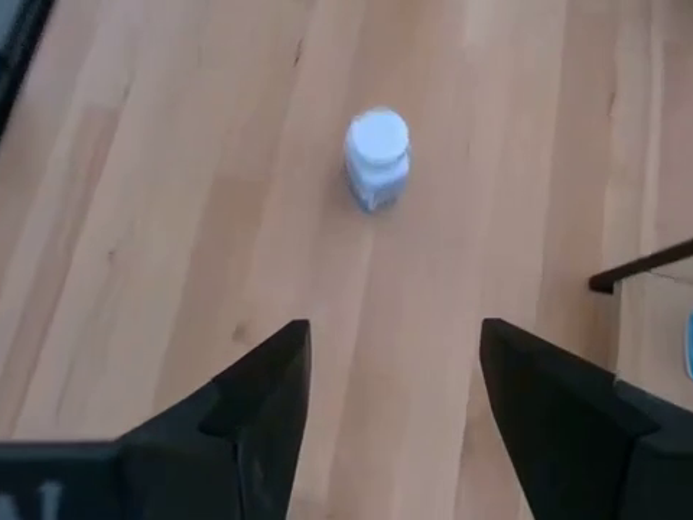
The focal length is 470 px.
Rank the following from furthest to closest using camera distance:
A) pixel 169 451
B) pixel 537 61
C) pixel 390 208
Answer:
pixel 537 61
pixel 390 208
pixel 169 451

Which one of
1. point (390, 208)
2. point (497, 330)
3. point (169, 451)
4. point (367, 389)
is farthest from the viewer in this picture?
point (390, 208)

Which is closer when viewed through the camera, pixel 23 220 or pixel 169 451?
pixel 169 451

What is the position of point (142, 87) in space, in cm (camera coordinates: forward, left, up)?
(41.2, 18.0, 15.3)

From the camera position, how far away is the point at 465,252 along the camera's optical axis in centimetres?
38.7

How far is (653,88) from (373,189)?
29.5 centimetres

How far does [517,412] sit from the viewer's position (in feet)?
0.284

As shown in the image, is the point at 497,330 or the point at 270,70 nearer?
the point at 497,330

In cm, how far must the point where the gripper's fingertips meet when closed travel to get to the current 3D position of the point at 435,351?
27.1

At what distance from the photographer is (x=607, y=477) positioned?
0.062m

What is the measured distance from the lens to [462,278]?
0.382 meters

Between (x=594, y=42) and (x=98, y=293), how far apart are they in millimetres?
493

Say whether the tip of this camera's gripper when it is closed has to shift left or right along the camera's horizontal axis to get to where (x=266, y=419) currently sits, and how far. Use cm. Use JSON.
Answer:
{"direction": "left", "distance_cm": 2.3}

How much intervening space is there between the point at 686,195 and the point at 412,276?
10.01 inches

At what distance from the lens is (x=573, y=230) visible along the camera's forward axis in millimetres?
394

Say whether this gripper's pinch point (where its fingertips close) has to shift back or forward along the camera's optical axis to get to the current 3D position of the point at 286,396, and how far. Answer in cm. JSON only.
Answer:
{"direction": "back", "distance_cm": 2.7}

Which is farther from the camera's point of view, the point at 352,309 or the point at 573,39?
the point at 573,39

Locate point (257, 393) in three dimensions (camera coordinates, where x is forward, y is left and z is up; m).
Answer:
(0.069, 0.013, -0.020)

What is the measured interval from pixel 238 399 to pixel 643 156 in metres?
0.457

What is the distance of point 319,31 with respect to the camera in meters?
0.430

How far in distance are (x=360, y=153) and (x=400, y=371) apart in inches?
6.62

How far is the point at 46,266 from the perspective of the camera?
375 millimetres

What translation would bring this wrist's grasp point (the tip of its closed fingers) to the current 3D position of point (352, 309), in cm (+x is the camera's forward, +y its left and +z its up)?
(26.4, 0.6, -2.2)

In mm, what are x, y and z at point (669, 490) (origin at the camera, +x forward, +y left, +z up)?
(51, -36, -25)

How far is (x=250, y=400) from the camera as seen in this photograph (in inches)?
2.64

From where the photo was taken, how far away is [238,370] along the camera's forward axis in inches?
3.05

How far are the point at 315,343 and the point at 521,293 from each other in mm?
171
